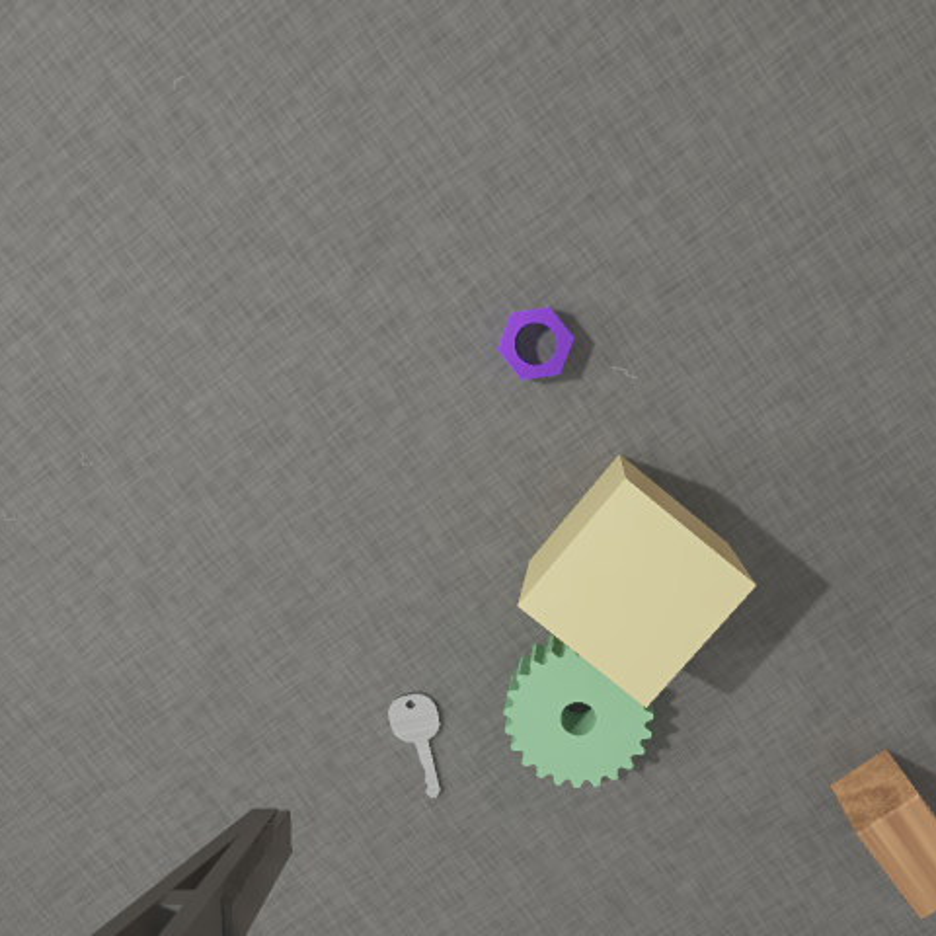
[request] TCP to the spot at (933, 338), side/vertical/depth components (meters)? A rough figure will do.
[reply] 0.13 m to the right; 0.07 m up; 0.23 m forward.
[request] Looking at this frame, how far are the fingertips from the spot at (870, 190) (meters)? A rough figure will do.
[reply] 0.28 m.
[request] Say whether the arm needs to shift left or right to align with the block at (905, 835).
[reply] Right.
[request] How much space is there between your fingertips and the key (meters)? A rough figure will do.
[reply] 0.26 m.
